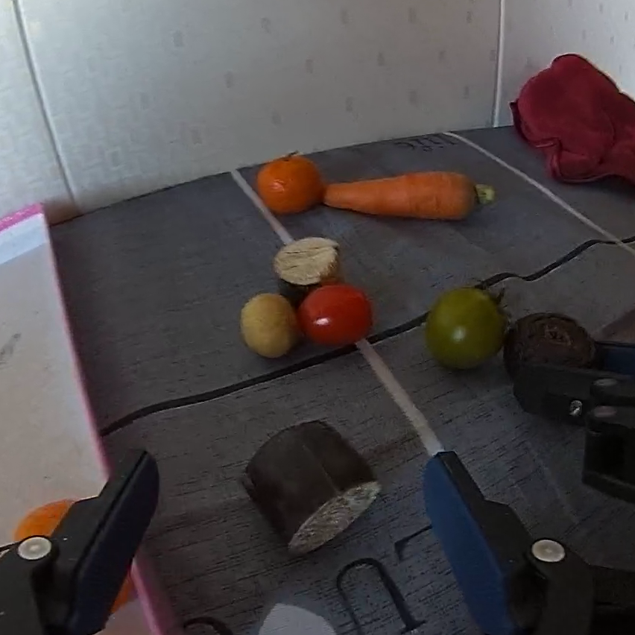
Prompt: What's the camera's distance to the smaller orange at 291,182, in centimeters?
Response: Roughly 26.3 cm

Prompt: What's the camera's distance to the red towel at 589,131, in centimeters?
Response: Roughly 29.5 cm

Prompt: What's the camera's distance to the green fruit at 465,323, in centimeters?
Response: Roughly 16.4 cm

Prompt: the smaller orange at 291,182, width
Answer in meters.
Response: Roughly 0.039 m

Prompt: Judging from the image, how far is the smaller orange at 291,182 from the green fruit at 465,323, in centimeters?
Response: Roughly 14.7 cm

